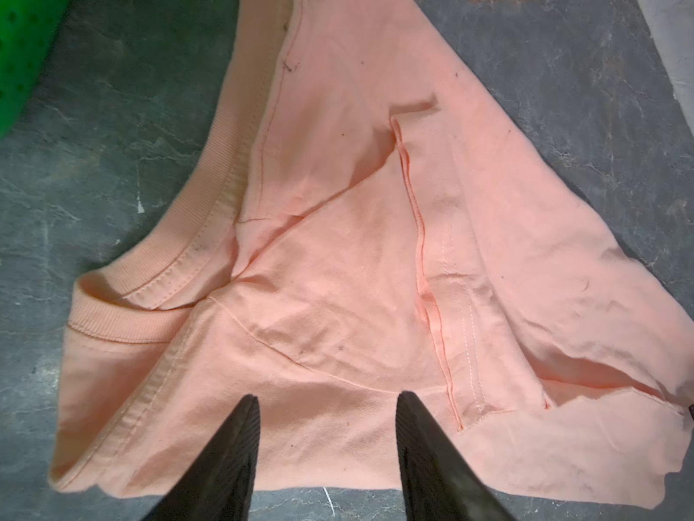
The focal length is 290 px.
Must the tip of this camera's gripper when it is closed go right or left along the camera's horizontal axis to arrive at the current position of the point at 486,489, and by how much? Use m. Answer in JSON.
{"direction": "right", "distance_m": 0.032}

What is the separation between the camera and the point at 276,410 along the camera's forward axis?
0.161 metres

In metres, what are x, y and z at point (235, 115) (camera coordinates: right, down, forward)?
(-0.051, -0.062, 0.128)

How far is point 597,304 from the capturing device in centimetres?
28.4

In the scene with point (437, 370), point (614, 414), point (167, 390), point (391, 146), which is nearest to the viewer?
point (167, 390)

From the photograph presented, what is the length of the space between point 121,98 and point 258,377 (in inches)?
5.28

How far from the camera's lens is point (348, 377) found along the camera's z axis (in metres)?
0.175

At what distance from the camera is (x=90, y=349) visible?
0.121 m

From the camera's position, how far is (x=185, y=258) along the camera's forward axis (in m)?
0.130

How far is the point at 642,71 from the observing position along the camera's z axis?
244mm

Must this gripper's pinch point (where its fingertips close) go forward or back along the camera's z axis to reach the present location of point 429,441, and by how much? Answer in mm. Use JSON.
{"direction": "back", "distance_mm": 28}

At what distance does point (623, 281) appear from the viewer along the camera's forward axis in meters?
0.286

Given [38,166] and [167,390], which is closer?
[38,166]

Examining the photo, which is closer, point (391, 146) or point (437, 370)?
point (391, 146)

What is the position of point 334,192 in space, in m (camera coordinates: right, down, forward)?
(-0.007, -0.034, 0.155)

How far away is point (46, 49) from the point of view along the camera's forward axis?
0.090 m

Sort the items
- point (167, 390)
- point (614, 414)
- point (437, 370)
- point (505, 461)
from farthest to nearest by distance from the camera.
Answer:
1. point (614, 414)
2. point (505, 461)
3. point (437, 370)
4. point (167, 390)

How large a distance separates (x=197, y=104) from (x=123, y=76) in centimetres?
2.8

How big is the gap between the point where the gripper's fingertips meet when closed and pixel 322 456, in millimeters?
100

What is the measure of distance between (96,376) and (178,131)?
0.354 ft

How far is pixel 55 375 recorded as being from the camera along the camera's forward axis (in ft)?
0.396

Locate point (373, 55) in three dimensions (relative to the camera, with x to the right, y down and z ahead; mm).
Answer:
(14, -100, 148)

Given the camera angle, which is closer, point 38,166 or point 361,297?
point 38,166

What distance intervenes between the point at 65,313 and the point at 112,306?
1.9 cm

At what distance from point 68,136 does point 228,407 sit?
0.133 m

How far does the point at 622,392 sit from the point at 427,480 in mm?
388

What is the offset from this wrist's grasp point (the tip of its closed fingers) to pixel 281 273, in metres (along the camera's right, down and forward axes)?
(-0.026, -0.041, 0.049)
